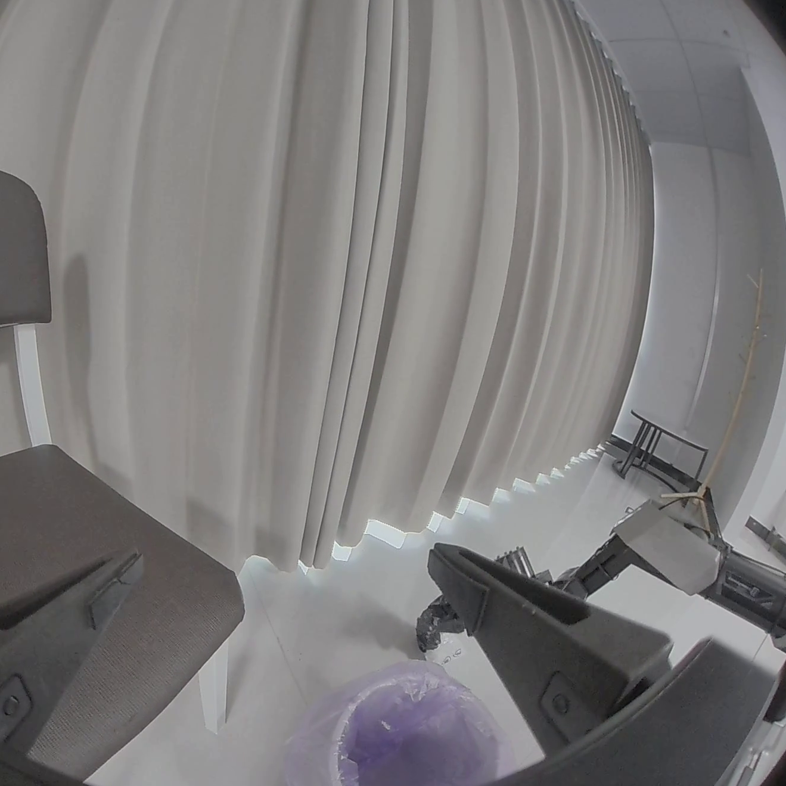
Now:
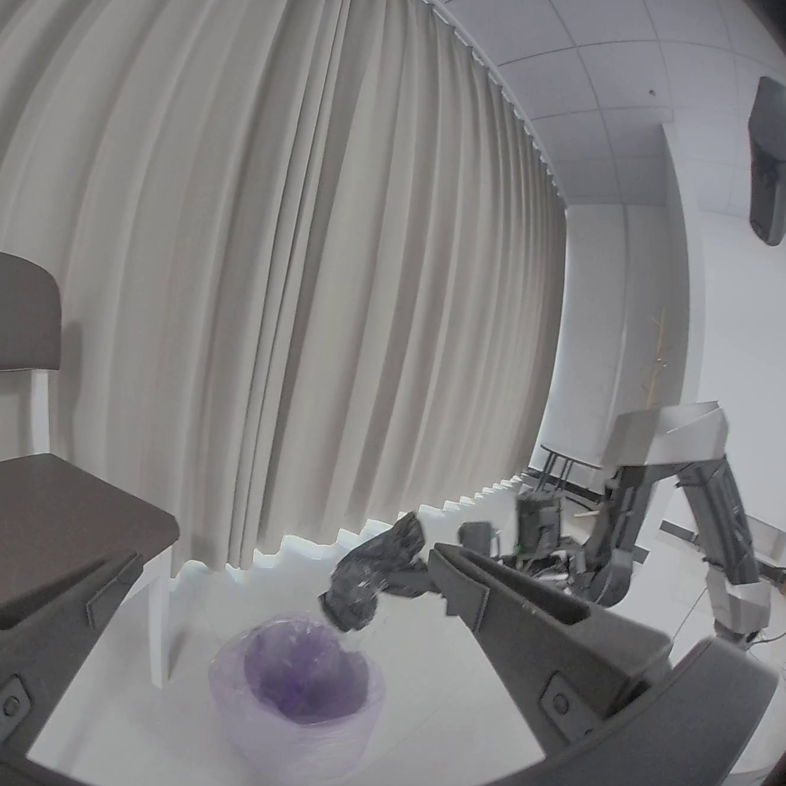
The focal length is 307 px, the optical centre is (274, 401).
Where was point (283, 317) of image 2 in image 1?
[381, 232]
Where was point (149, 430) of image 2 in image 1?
[195, 400]
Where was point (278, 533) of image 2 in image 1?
[361, 521]
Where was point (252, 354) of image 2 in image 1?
[339, 285]
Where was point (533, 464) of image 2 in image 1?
[618, 432]
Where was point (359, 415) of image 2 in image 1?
[468, 373]
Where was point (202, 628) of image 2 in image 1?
[269, 649]
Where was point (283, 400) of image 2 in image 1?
[376, 353]
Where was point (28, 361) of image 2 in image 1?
[0, 313]
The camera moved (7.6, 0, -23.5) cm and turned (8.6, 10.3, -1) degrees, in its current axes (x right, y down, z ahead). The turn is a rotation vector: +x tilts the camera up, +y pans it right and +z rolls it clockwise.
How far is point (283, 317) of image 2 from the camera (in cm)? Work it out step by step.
Same point in image 1: (381, 232)
Lens distortion: too large to triangulate
Depth by eye: about 78.6 cm
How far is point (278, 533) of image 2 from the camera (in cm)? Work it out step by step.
Same point in image 1: (361, 521)
Lens distortion: too large to triangulate
Depth by eye: about 100.3 cm
